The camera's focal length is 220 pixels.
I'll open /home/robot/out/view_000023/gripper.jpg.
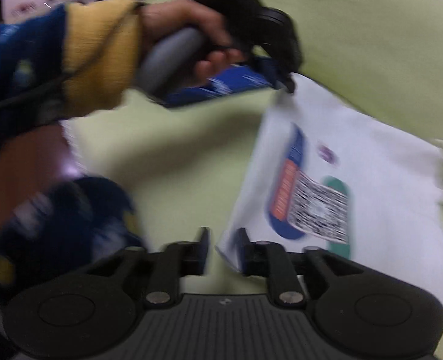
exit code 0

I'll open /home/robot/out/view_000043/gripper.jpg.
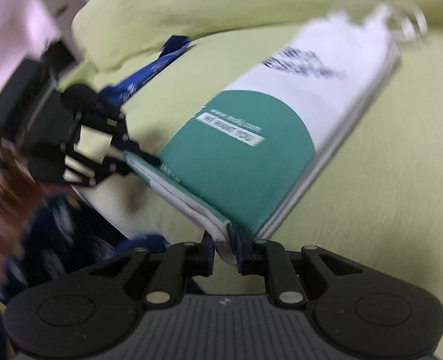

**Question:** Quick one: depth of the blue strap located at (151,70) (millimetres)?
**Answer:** 584mm

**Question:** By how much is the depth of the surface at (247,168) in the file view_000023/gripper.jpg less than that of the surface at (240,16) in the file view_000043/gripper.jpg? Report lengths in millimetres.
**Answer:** 218mm

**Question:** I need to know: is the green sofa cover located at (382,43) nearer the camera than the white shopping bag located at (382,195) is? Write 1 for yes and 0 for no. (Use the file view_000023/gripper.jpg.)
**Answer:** 0

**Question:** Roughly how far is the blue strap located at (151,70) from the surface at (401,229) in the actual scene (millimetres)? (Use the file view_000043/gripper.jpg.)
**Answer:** 666mm

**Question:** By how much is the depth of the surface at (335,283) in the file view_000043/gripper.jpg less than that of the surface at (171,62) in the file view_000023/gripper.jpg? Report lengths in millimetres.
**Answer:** 109mm

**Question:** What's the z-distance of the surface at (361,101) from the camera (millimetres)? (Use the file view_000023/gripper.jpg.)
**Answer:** 476mm

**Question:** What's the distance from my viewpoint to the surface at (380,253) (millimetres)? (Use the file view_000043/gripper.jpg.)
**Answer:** 160mm

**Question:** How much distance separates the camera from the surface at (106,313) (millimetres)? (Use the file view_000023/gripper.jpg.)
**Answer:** 46mm

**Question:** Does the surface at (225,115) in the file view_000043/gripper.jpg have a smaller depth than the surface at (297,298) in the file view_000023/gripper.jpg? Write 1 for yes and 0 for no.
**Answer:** 0

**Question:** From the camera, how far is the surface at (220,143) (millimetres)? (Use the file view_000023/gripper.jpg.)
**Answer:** 307mm

